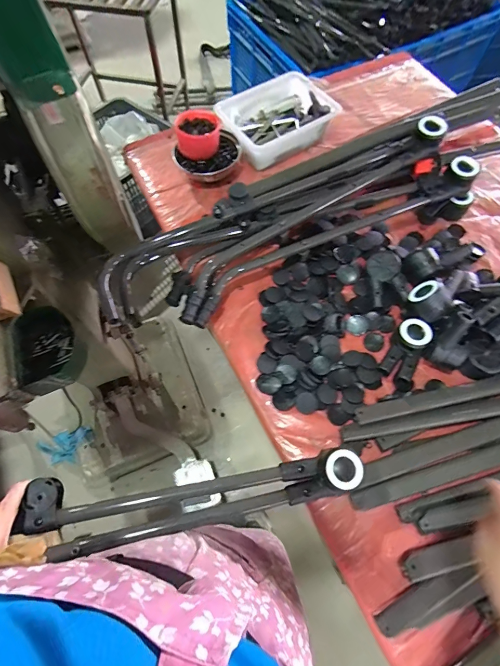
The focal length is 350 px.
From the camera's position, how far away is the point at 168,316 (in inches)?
61.25

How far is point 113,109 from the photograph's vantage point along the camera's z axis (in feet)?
5.32

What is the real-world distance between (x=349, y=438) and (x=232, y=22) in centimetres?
197.2

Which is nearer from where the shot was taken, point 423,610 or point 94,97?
point 423,610

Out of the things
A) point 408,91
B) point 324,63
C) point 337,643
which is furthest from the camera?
point 324,63

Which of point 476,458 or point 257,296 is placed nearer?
point 476,458

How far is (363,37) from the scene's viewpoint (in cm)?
135.1

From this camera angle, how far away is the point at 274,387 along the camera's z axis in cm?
56.8

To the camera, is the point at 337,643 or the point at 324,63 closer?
the point at 337,643

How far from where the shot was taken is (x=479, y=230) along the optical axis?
0.73m

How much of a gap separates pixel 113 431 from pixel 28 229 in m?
0.77

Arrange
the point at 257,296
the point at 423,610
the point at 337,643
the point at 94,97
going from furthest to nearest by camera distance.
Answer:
1. the point at 94,97
2. the point at 337,643
3. the point at 257,296
4. the point at 423,610

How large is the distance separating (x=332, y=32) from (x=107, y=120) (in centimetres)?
103.5

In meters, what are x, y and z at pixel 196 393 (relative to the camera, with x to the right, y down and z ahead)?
(-0.210, 0.237, 1.377)

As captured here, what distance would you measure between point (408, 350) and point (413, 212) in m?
0.32

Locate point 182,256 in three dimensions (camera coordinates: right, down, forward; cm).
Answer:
(-13.7, -15.6, 71.2)

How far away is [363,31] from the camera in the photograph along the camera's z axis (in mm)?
1351

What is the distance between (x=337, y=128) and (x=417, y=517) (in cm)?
82.6

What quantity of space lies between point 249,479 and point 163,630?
27.1 cm

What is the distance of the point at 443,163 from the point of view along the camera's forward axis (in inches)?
26.62

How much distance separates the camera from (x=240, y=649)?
287mm

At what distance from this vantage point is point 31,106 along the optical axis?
1.516 ft

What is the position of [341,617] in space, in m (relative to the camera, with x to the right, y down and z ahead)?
(0.281, 0.873, 1.070)
